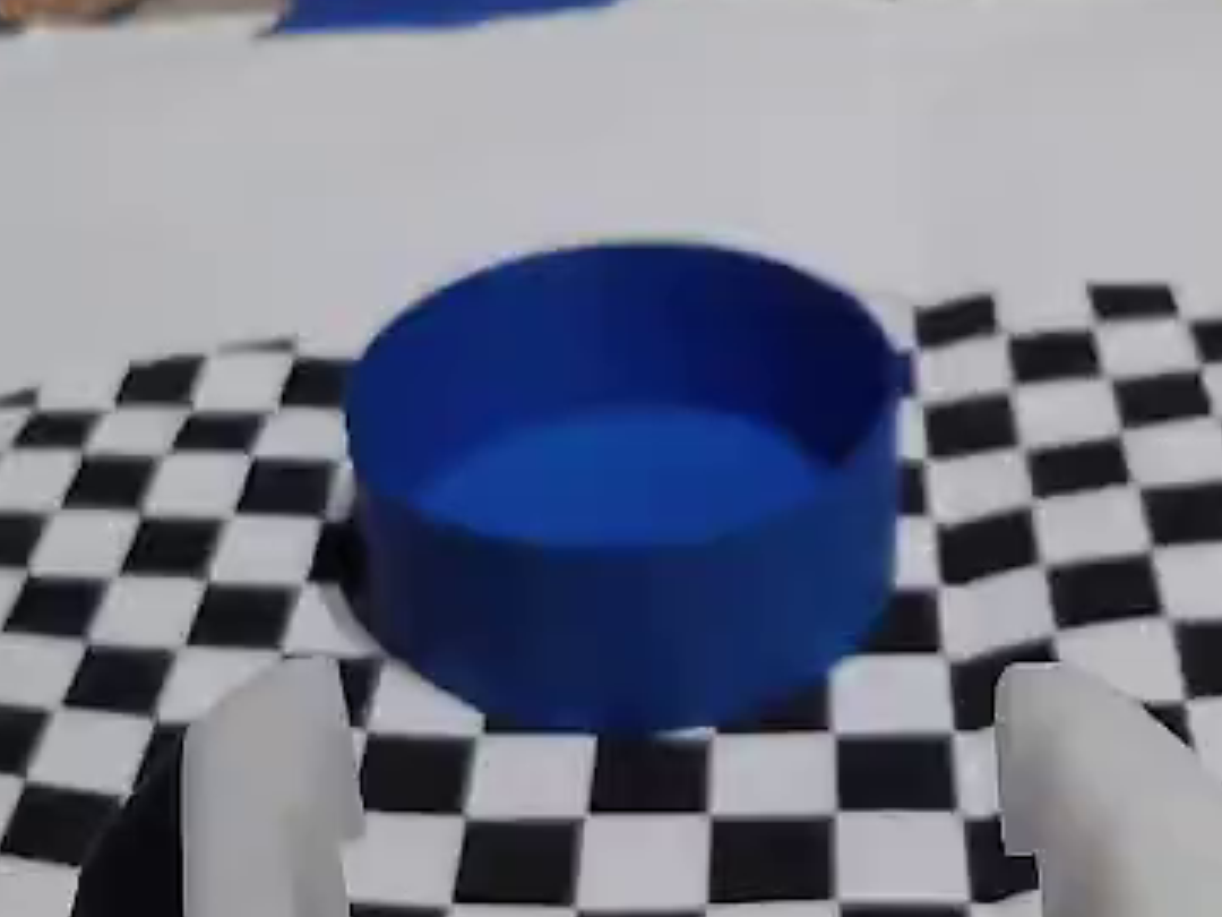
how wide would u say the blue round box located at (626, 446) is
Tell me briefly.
The estimated width of the blue round box located at (626, 446) is 3.6 in.
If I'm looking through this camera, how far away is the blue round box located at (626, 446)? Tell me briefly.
The camera sees the blue round box located at (626, 446) at a depth of 15.0 in.
